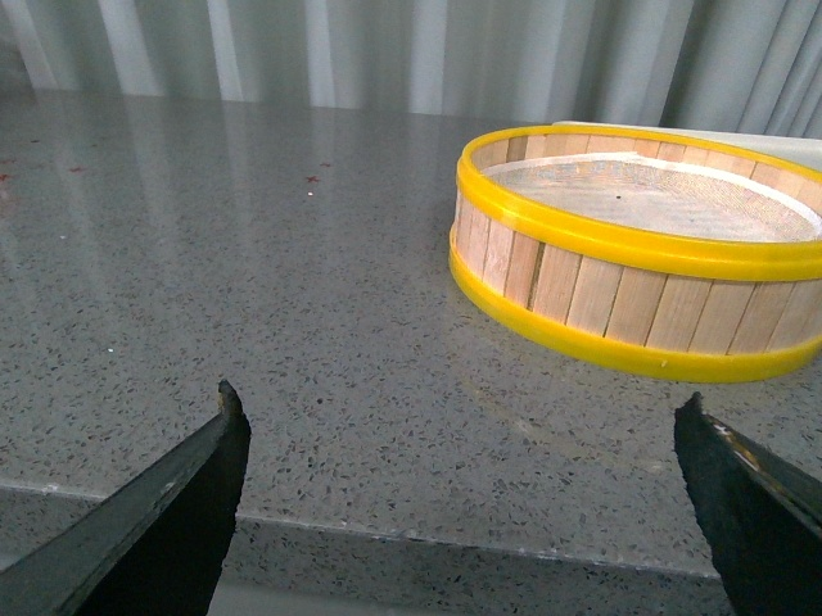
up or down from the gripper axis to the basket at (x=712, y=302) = down
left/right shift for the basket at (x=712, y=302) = right by 11.6cm
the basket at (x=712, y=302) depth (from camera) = 21.0cm
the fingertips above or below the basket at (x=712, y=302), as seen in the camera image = below
